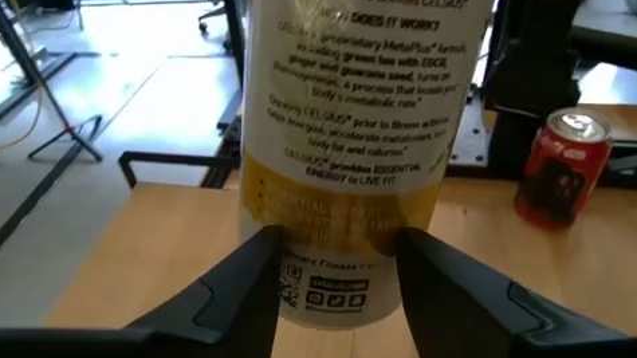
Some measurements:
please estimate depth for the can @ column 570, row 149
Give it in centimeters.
39.6 cm.
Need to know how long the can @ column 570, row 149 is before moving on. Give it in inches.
5.0 in.
